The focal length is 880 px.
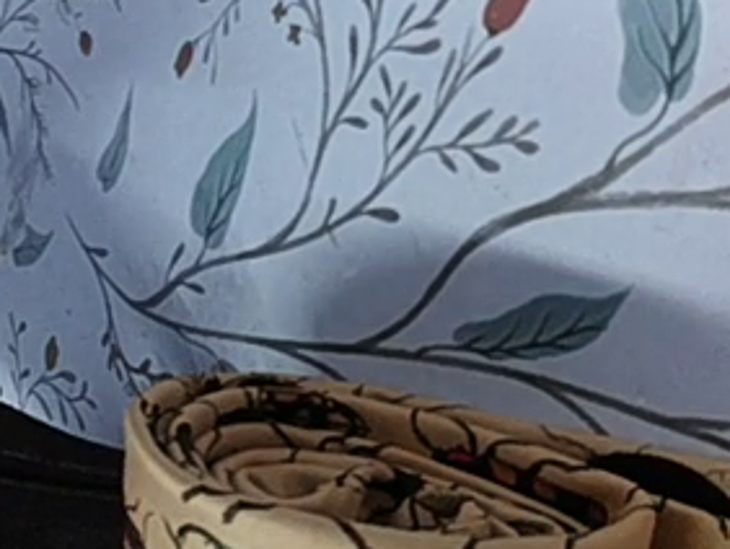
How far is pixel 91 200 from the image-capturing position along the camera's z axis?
8.29 inches

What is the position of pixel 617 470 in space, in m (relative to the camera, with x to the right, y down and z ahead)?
(0.031, 0.024, 0.104)

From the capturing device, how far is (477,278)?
4.92 inches

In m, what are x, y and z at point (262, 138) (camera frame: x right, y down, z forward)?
(-0.019, -0.025, 0.160)

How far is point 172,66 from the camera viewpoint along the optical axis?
18.1cm

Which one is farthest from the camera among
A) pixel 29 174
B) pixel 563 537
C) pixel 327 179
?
pixel 29 174

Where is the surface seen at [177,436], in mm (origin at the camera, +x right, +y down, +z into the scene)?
(-24, 21, 111)

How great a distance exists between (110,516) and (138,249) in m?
0.067

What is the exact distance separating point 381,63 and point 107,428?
12.4 centimetres

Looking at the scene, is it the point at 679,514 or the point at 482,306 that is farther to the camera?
the point at 482,306

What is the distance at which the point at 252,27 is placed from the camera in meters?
0.160

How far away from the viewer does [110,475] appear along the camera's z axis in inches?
6.01

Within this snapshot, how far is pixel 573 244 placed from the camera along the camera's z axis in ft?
0.372

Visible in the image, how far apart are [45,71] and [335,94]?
12.3 cm

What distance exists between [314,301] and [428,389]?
29mm

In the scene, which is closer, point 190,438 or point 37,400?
point 190,438

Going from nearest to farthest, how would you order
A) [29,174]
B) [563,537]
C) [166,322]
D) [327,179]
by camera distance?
[563,537], [327,179], [166,322], [29,174]

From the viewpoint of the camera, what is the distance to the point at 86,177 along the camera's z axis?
21.3 centimetres

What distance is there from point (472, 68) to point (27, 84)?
0.541 feet

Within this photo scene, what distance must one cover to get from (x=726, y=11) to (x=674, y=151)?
1.8 centimetres

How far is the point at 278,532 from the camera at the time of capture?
87 millimetres

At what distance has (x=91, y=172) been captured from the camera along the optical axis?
21.1 centimetres

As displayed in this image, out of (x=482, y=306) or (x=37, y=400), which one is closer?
(x=482, y=306)
